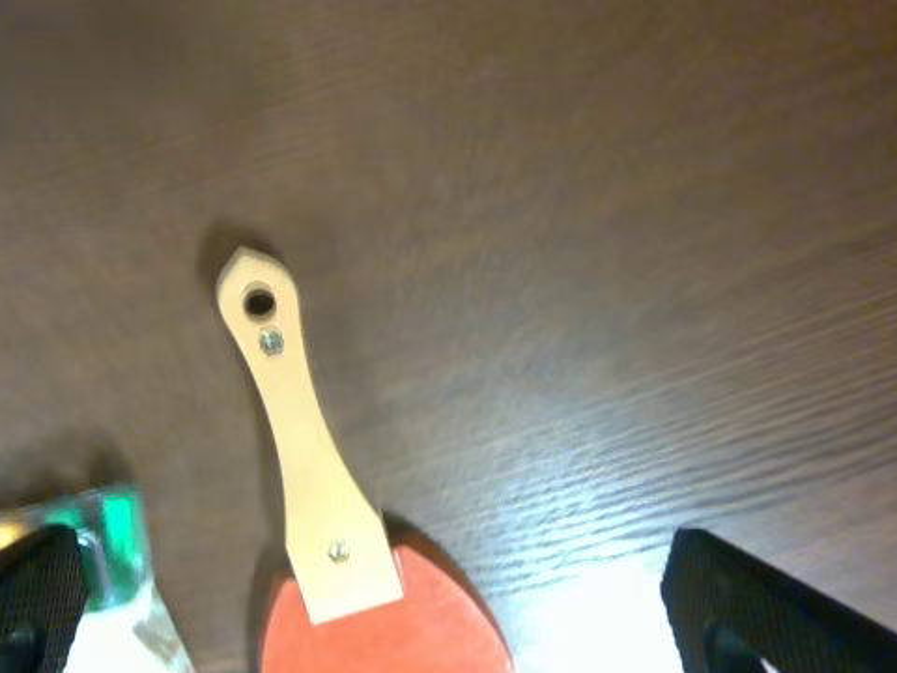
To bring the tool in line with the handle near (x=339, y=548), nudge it left.
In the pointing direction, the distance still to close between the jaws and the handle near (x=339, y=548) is 10 cm.
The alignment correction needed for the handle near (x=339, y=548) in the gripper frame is 1 cm to the left and 10 cm down.
